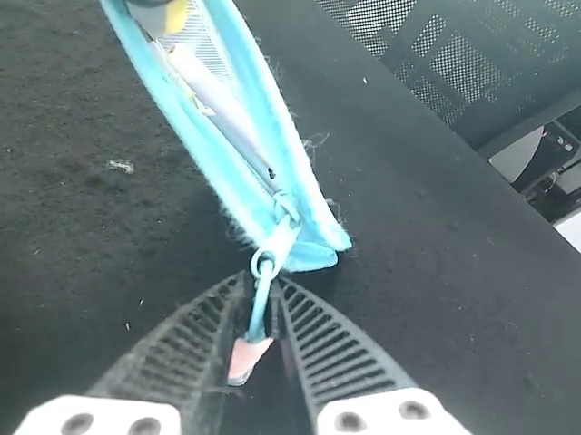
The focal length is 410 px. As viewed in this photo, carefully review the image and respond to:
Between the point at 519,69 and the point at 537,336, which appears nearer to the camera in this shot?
the point at 537,336

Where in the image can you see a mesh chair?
[471, 64]

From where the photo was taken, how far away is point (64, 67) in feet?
1.016

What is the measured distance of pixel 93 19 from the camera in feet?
1.155

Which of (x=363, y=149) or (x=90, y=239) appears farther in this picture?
(x=363, y=149)

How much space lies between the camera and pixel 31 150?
26.1 centimetres

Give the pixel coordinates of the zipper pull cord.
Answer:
(264, 271)

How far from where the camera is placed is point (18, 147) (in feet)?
0.853

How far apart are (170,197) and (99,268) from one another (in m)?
0.067

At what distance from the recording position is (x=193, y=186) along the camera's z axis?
0.292m

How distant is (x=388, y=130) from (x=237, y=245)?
0.735ft

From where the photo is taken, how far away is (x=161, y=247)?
257 mm

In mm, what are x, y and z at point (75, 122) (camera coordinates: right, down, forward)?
(-145, -62, 286)

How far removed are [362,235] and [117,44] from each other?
0.257m

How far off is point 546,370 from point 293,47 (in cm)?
37.8

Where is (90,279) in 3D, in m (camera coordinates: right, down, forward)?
(-0.109, 0.038, 0.231)

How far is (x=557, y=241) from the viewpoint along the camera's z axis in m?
0.416

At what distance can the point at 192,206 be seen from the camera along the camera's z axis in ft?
0.927

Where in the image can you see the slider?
(282,209)

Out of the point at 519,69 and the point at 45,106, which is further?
the point at 519,69
